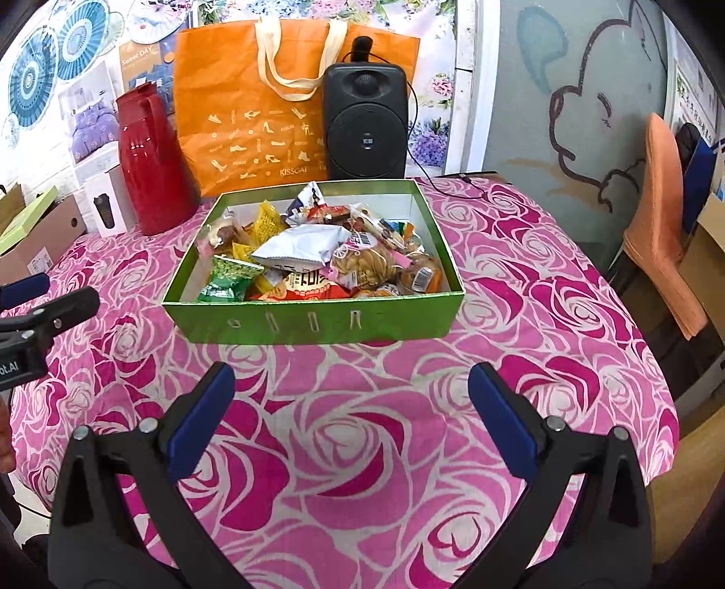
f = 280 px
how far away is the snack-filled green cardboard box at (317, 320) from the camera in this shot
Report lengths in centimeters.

about 23.9 cm

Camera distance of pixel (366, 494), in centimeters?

about 15.8 cm

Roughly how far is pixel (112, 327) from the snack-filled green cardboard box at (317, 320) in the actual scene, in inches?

about 11.7 in

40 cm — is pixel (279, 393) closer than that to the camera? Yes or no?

yes

